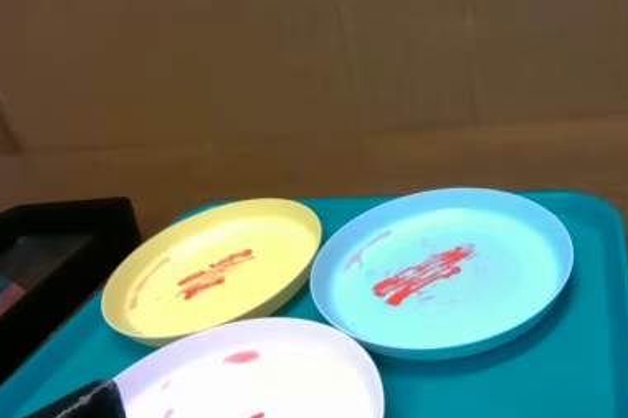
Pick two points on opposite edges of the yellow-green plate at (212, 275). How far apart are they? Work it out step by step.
Real size ≈ 18.4 cm
Edges: (103, 300), (319, 239)
Size in the image = sqrt((319 - 103)^2 + (300 - 239)^2) = 224 px
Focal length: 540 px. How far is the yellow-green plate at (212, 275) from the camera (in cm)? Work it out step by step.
Depth = focal length * real size / size in the image = 540 * 18.4 / 224 = 44.4 cm
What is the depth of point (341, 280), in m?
0.41
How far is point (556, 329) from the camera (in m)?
0.33
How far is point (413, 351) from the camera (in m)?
0.32
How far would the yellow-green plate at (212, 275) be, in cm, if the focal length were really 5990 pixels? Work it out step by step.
Depth = focal length * real size / size in the image = 5990 * 18.4 / 224 = 492.0 cm
